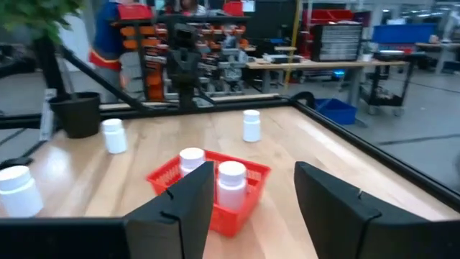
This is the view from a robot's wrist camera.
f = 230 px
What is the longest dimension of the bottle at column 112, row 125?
74 millimeters
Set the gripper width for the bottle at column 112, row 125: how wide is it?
41 millimeters
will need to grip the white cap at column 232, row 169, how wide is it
35 millimeters
